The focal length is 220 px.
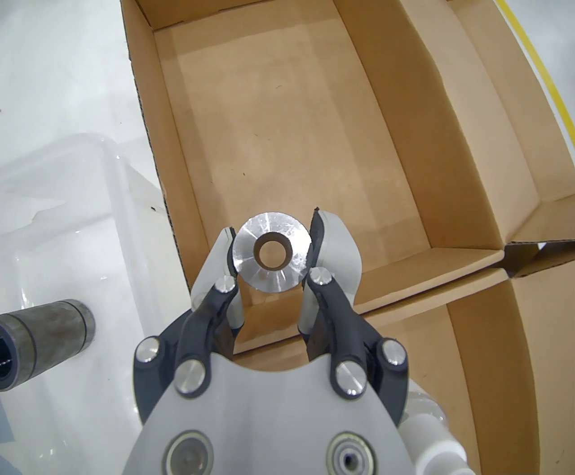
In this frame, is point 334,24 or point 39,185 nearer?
point 39,185

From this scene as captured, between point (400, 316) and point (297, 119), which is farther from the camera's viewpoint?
point (297, 119)

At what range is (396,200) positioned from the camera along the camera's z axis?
20.4 cm

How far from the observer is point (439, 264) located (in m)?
0.15

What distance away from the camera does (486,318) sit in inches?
6.37

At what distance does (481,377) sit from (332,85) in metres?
0.31

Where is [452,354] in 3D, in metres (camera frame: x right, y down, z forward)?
(0.171, 0.121, 0.196)

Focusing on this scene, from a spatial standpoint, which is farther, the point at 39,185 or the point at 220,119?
the point at 220,119

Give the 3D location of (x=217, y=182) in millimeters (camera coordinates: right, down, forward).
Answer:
(-58, -45, 203)

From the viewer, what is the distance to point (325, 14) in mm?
220

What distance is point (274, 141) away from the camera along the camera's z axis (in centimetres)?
20.7

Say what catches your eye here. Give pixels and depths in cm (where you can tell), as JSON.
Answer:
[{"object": "silver ring", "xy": [272, 257]}, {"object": "clear bin", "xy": [90, 217]}, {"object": "dark tube", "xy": [46, 335], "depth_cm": 14.3}]

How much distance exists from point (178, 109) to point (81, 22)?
18.1 cm

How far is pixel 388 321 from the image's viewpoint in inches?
5.19

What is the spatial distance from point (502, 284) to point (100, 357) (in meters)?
0.34

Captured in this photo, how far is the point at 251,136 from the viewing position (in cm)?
20.7

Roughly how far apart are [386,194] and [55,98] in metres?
0.36

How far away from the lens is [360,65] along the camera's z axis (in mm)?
215
